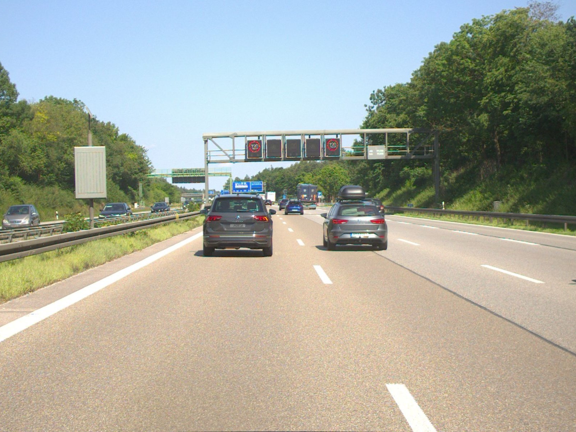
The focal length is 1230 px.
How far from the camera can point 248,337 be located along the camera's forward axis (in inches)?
531

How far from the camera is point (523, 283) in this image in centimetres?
2211

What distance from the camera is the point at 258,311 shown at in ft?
54.6

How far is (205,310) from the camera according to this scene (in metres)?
16.7

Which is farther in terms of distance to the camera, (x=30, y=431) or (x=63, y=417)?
(x=63, y=417)

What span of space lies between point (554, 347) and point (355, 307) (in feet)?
16.2

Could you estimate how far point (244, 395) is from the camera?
9558 mm

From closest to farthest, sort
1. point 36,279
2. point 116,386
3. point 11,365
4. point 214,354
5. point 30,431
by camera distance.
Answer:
point 30,431 < point 116,386 < point 11,365 < point 214,354 < point 36,279

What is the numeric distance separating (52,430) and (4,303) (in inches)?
366

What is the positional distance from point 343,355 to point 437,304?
5.79 meters

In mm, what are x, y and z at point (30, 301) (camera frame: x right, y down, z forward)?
(-3711, 1230, 17753)

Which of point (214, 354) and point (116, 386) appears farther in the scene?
point (214, 354)

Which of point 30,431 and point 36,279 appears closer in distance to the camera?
point 30,431

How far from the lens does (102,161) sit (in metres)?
40.2

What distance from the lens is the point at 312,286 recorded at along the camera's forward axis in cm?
2123

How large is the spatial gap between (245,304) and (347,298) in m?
1.97

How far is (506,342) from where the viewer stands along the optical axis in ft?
42.6

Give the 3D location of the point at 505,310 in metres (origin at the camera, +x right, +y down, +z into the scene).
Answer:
(2.96, 1.27, 16.82)

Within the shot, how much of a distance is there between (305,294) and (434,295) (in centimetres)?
203

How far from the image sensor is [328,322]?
49.6 ft

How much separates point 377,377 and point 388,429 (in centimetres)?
230

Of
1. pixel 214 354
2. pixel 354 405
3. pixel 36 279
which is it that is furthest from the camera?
pixel 36 279

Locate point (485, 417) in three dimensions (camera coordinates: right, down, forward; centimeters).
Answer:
(138, 140, 866)
